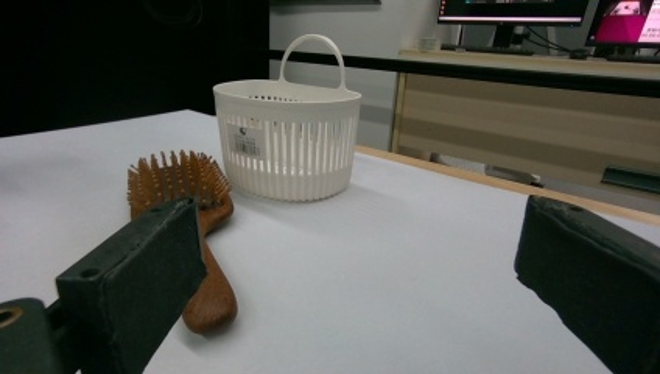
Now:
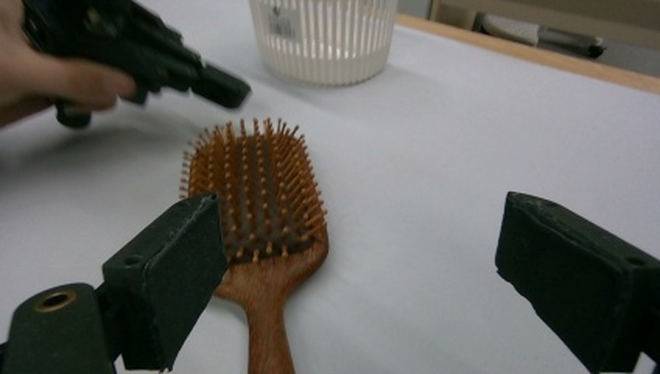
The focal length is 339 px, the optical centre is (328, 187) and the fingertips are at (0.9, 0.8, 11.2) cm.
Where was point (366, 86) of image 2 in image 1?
[329, 202]
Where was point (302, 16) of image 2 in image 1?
[267, 140]
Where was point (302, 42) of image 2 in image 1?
[266, 161]
